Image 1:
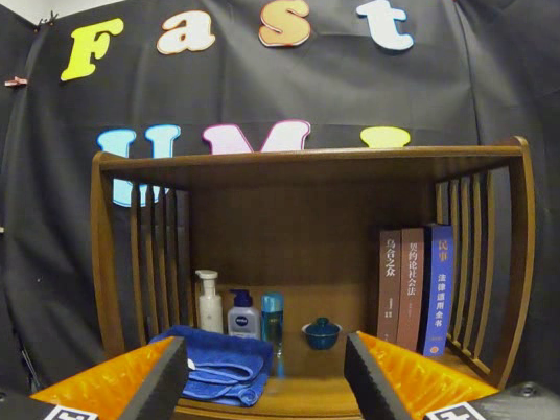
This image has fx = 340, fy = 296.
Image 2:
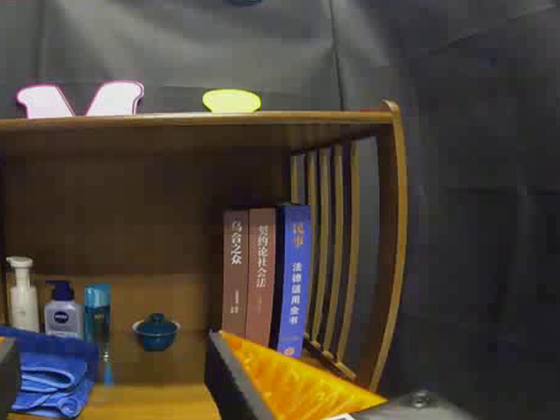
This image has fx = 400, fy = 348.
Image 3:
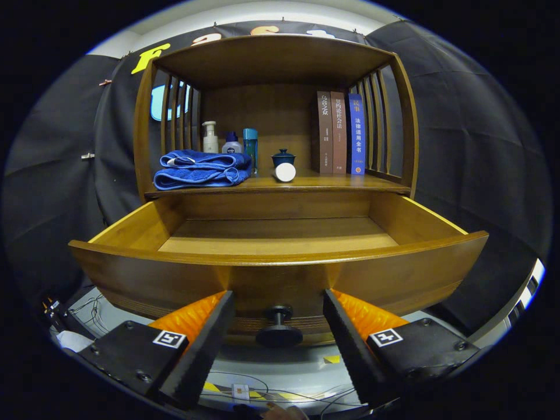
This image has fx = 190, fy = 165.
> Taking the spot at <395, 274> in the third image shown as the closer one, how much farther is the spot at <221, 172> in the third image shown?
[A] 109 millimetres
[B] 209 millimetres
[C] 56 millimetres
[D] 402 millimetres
B
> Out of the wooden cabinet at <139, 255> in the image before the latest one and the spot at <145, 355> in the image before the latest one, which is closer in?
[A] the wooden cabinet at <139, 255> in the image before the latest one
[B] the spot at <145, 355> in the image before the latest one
B
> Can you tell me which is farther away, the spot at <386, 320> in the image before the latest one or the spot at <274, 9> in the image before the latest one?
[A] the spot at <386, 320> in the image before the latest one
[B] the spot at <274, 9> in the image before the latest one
B
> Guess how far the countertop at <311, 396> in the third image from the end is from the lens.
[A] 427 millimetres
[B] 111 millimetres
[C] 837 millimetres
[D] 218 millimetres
A
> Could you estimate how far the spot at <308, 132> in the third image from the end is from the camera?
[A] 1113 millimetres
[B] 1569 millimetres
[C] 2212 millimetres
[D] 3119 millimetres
A
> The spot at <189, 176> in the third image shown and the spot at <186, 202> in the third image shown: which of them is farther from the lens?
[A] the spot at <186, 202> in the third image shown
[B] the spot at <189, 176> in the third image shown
A
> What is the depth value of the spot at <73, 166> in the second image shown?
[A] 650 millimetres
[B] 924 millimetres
A
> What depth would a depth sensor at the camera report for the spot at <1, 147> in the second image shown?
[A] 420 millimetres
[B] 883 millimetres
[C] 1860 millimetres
A
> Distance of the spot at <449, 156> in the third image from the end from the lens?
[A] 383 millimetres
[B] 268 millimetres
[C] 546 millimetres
A
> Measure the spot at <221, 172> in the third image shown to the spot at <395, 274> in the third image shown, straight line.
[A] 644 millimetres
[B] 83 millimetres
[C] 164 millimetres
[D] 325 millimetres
D
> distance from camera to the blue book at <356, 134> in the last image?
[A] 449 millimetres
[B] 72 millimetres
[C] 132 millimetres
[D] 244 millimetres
A
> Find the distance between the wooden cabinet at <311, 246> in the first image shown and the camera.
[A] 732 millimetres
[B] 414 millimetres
A
